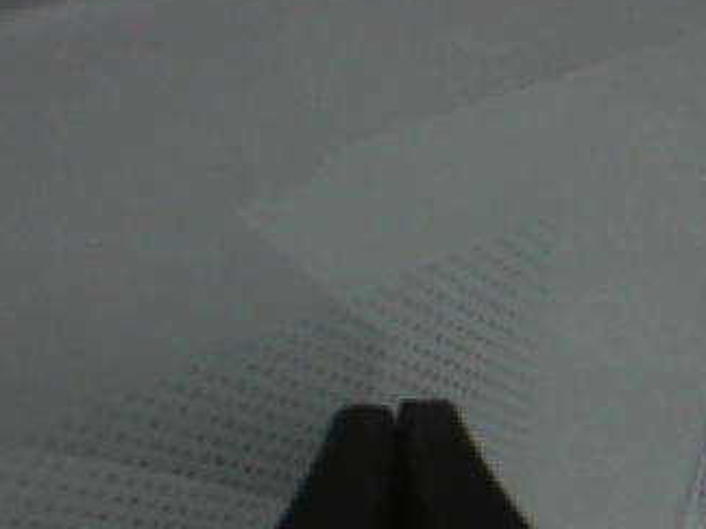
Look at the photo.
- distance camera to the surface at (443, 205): 12 cm
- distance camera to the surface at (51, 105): 9 cm
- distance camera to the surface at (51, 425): 10 cm
